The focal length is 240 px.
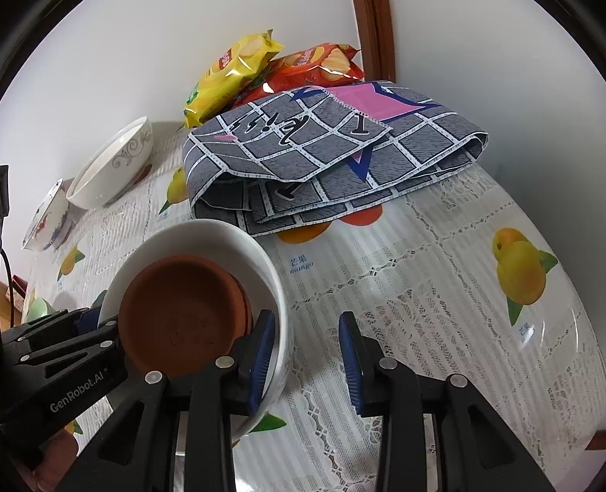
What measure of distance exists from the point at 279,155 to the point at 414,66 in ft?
1.229

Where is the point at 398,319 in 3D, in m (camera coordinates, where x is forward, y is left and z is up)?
(0.130, -0.057, -0.044)

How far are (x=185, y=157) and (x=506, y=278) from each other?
27.6 cm

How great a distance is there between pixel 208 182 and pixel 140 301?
8.2 cm

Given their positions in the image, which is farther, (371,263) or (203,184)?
(371,263)

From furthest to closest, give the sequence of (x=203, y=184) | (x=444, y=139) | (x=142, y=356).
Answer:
(x=444, y=139)
(x=203, y=184)
(x=142, y=356)

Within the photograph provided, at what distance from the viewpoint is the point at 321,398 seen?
0.114 metres

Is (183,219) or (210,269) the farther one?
(183,219)

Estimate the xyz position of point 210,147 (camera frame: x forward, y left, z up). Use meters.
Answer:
(0.175, 0.076, 0.081)

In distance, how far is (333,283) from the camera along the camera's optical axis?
0.152 meters

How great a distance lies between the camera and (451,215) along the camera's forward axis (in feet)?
0.529

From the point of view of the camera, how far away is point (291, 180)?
16.3cm

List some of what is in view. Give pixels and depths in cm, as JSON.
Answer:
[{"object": "folded cloth", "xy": [322, 156], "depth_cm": 18.1}, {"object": "brown dish", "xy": [179, 303], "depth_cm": 12.7}, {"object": "white bowl", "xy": [210, 230], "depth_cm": 13.5}]

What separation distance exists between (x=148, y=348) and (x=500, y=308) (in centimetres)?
22.0

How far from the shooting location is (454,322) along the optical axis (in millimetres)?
120

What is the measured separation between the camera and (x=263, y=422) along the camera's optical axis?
0.363 feet

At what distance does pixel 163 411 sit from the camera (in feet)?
0.173

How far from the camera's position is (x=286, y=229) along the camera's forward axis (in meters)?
0.164
